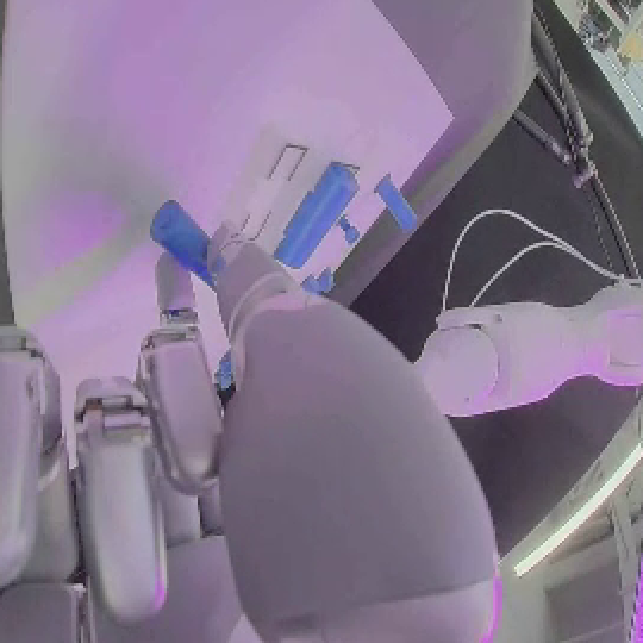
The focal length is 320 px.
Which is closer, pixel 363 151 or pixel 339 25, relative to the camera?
pixel 339 25

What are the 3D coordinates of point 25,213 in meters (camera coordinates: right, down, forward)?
(-0.094, -0.031, 0.073)

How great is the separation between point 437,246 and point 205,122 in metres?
0.74

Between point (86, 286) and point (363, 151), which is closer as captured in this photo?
point (86, 286)

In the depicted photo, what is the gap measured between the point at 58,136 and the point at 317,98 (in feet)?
0.39

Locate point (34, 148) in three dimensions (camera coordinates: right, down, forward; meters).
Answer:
(-0.080, -0.043, 0.063)

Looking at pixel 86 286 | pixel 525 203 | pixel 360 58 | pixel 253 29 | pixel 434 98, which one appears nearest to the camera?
pixel 253 29

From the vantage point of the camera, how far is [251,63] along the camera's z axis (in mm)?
105

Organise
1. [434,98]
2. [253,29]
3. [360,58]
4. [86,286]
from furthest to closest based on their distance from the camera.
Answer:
[434,98]
[360,58]
[86,286]
[253,29]

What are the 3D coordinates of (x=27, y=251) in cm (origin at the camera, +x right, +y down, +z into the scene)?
(-10.3, -2.2, 8.1)

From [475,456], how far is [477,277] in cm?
51.0

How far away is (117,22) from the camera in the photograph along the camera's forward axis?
60mm

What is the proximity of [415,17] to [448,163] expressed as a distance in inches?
14.41

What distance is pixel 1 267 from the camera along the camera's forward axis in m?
0.08

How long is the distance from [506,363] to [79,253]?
0.41 meters

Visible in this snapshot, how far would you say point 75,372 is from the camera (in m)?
0.15

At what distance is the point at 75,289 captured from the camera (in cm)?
11.3

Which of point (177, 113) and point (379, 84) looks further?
point (379, 84)

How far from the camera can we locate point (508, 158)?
25.82 inches

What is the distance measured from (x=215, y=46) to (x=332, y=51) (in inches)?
2.46

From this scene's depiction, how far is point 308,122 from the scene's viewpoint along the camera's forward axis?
155 mm

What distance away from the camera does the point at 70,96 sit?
0.207 ft

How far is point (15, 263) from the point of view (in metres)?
0.08
